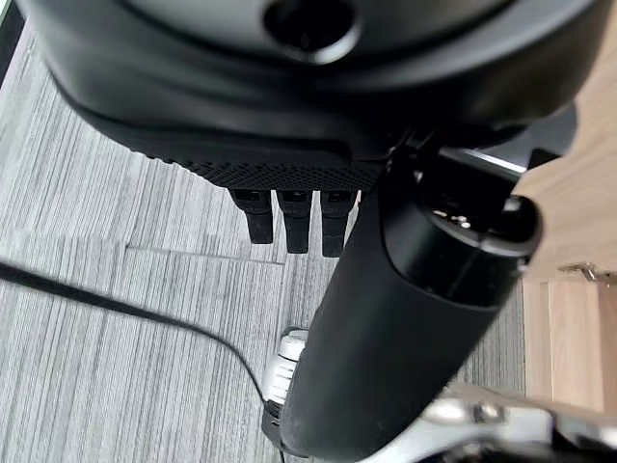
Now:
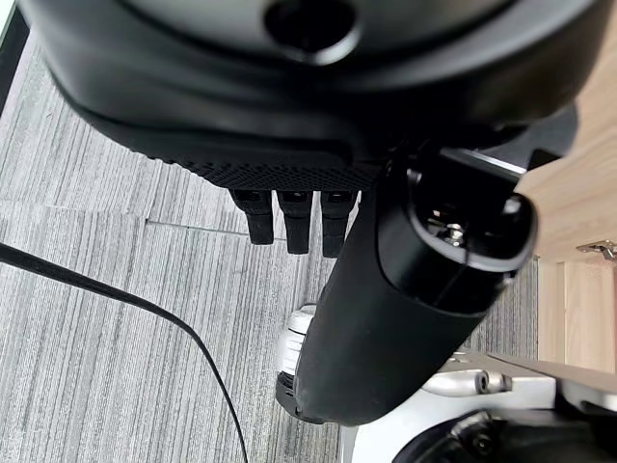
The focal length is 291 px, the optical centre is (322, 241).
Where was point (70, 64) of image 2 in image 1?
on the gripper
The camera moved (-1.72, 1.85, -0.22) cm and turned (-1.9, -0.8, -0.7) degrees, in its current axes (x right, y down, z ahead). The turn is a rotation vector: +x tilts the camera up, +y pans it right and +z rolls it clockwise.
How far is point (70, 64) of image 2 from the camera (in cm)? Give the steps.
Same point in image 1: it moves with the camera, so can't triangulate
Estimated depth: about 4.7 cm
